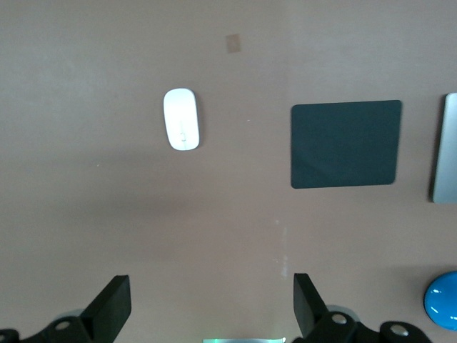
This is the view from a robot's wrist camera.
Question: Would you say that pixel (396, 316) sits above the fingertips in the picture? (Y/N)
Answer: N

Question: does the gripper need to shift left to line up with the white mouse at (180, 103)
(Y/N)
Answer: Y

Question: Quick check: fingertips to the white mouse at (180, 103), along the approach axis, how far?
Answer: 0.361 meters

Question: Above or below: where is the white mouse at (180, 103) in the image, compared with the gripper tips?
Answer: above

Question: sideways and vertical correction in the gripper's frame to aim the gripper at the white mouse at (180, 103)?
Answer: left: 0.083 meters and up: 0.161 meters

